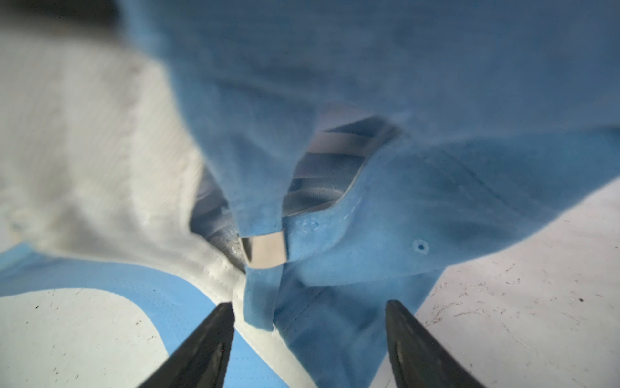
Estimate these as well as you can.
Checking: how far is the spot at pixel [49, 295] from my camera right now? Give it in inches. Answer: 8.3 inches.
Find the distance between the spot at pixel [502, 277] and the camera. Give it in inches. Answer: 7.3 inches.
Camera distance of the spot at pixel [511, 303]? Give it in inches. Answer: 7.0 inches.
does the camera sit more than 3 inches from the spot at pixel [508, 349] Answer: Yes.
